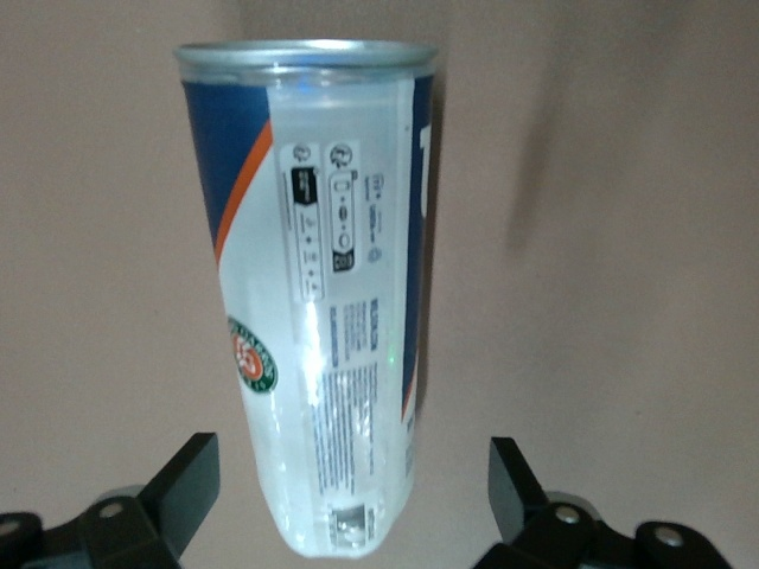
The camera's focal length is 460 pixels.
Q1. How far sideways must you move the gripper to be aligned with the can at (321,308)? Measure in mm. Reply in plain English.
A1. The arm's lateral step to align the jaws with the can at (321,308) is 8 millimeters left.

